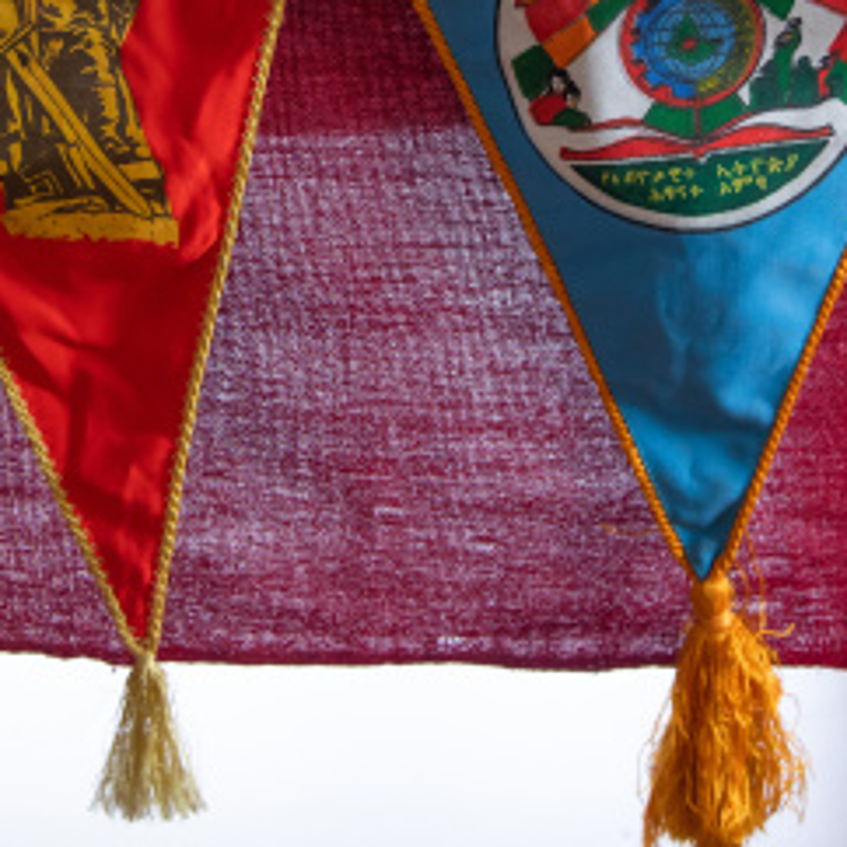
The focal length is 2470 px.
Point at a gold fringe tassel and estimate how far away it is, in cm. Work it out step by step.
Position in the image: (148, 754)
Endpoints: (145, 659), (152, 817)
Span in pixels = √((152 - 145)² + (817 - 659)²) = 158 px
Physical span ≈ 4.6 cm
Distance = focal length · physical span / span in pixels = 2470 · 4.6 / 158 = 71.9 cm
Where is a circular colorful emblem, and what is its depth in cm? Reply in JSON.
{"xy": [694, 33], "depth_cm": 67.3}
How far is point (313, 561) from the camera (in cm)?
74.7
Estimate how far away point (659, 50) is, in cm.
67.4
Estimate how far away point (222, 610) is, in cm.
75.5
